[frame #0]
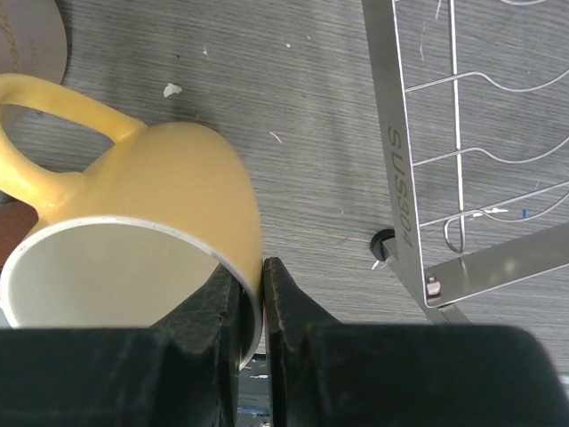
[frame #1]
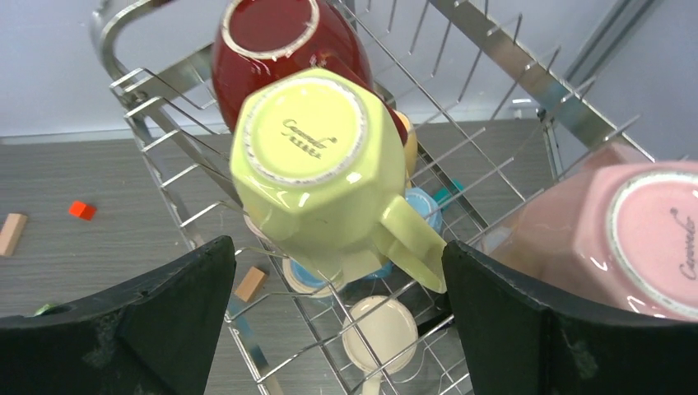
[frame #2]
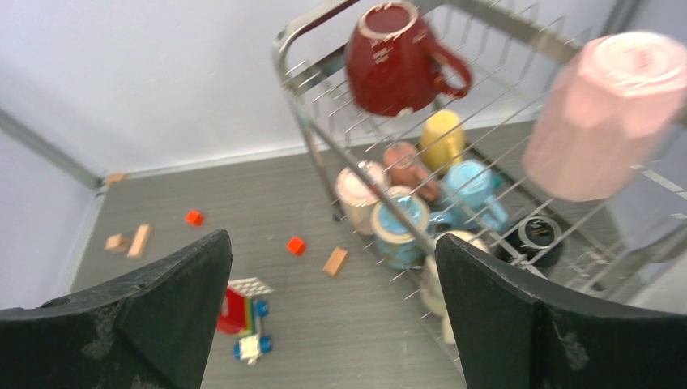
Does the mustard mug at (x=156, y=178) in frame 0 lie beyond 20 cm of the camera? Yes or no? No.
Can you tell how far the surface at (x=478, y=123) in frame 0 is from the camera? Approx. 25.2 cm.
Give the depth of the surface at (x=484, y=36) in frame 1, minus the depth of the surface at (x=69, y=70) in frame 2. -41.0 cm.
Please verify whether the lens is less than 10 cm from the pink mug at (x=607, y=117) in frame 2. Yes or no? No.
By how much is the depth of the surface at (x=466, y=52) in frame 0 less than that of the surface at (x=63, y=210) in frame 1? 41.6 cm.
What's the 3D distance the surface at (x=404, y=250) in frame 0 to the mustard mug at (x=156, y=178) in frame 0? Approx. 14.6 cm.
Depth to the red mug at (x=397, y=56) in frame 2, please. Approx. 33.9 cm.
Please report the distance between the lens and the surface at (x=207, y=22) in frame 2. Approx. 58.5 cm.
